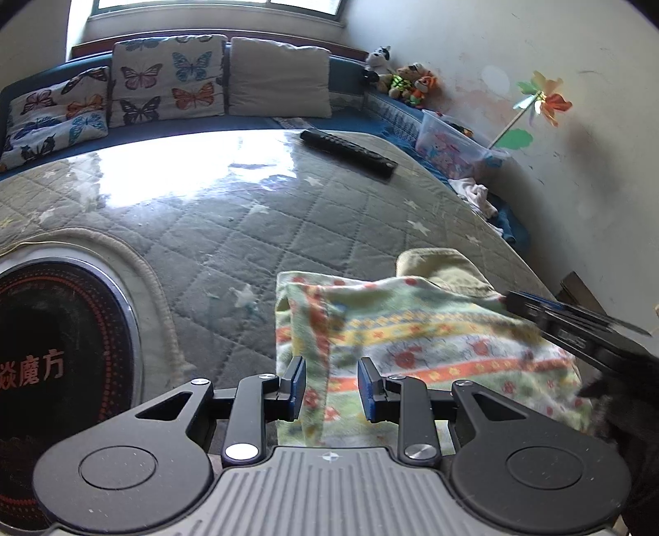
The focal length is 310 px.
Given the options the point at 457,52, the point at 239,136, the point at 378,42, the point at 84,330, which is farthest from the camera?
the point at 378,42

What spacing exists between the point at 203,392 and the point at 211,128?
4.719 feet

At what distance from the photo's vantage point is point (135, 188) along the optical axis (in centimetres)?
28.2

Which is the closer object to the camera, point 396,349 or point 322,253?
point 396,349

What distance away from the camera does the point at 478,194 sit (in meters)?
1.128

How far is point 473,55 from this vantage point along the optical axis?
1.206 metres

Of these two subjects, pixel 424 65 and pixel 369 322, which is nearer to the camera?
pixel 369 322

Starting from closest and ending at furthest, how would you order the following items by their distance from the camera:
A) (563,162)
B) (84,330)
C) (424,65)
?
(84,330), (563,162), (424,65)

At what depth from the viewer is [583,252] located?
1.059 metres

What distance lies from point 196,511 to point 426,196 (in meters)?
0.470

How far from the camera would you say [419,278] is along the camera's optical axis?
0.246 metres

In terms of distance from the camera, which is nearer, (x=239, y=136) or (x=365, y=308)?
(x=365, y=308)

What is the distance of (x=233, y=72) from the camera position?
4.109ft

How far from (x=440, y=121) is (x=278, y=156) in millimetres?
1220

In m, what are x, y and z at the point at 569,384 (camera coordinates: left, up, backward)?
(-0.238, -0.096, -0.228)

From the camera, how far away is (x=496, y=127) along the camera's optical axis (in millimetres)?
1276

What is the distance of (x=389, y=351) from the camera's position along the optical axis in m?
0.202

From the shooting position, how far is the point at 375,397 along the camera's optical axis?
0.340 feet

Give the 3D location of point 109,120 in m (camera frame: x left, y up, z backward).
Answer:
(1.078, 0.818, -1.018)

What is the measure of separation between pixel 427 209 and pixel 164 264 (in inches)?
13.49

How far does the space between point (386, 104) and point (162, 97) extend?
1.268 m

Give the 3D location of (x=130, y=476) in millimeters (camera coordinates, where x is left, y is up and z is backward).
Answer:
(41, -38, -43)

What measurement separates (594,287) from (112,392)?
5.360ft
